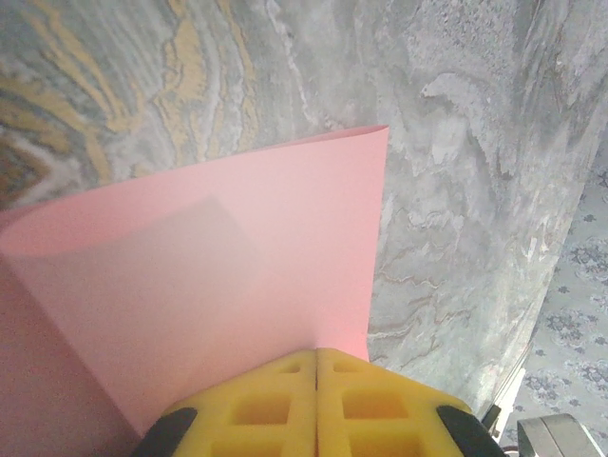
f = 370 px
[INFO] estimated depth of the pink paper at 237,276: 6.6 centimeters.
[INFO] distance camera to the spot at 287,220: 7.2 centimeters.
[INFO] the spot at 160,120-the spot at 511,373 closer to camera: The spot at 160,120.
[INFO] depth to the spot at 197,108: 5.2 centimeters.
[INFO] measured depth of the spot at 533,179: 23.0 centimeters.
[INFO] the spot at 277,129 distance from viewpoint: 6.5 centimeters.
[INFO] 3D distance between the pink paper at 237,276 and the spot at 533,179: 22.7 centimeters.
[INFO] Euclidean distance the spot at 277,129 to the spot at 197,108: 1.6 centimeters.
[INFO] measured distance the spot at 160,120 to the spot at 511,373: 55.6 centimeters.
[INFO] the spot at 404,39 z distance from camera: 8.4 centimeters.
